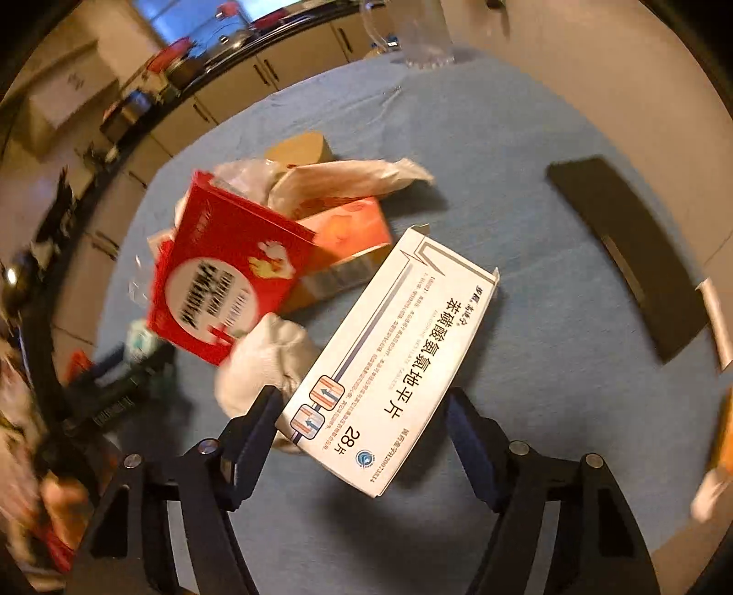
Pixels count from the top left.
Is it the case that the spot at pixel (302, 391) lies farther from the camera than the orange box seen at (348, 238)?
No.

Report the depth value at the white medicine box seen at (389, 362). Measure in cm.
11.6cm.

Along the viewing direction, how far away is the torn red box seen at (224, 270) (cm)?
13.7cm.

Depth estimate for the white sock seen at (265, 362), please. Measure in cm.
13.1cm.

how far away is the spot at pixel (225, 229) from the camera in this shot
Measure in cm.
12.5cm.

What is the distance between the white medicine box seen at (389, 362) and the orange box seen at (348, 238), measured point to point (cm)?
8.3cm.

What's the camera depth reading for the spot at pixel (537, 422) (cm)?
11.9cm.

